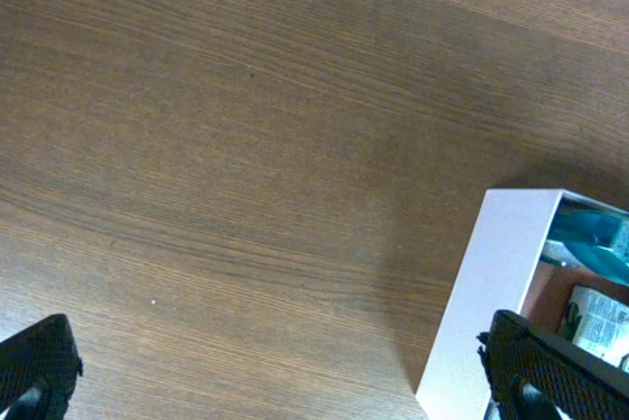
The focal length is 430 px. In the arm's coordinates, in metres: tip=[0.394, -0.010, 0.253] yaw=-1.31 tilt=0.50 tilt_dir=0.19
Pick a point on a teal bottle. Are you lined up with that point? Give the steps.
Teal bottle: pixel (628, 247)
Going straight down, the gripper lands at: (270, 238)
Offset right in the image: about 0.194 m
Offset up in the image: about 0.007 m (measured in the arm's xy plane; from this camera angle, the point appears below the landing spot)
Image right, in the arm's axes = (cos(yaw), sin(yaw)) = (cos(-1.31), sin(-1.31)) = (0.258, -0.966)
Image up, in the arm's axes = (-sin(yaw), cos(yaw)) = (0.966, 0.258)
Move = offset right * image right + offset up * image up = 0.194 * (0.258, -0.966) + 0.007 * (0.966, 0.258) = (0.057, -0.186) m
Goal = tip + move = (0.394, -0.010) + (0.057, -0.186) = (0.451, -0.196) m
Distance to move = sqrt(0.057^2 + (-0.186)^2) = 0.195 m
Lined up (within 0.02 m)? 0.195 >= 0.02, so no
